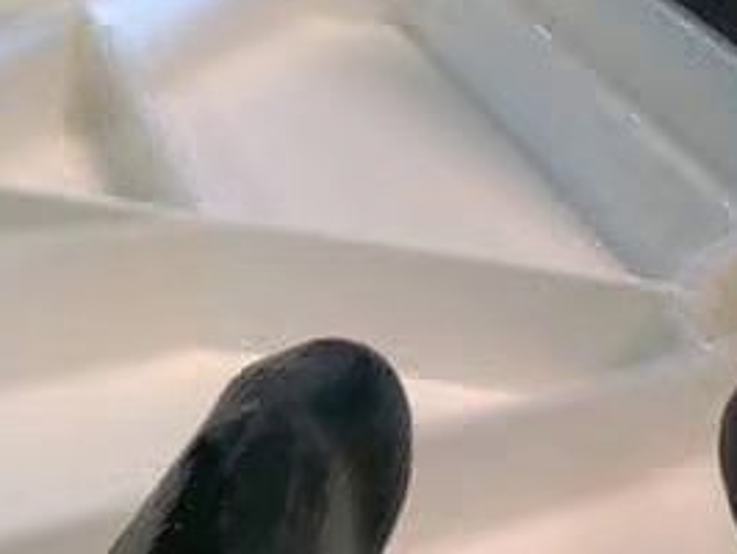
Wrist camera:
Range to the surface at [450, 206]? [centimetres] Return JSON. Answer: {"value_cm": 27.5}
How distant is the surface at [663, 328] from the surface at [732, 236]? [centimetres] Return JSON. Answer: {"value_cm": 3.6}
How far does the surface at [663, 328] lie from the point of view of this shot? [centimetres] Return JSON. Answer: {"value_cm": 21.0}
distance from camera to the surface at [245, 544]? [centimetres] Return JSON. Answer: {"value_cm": 6.8}
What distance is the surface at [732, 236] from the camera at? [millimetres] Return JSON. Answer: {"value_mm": 233}
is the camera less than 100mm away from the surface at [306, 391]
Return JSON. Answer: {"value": true}
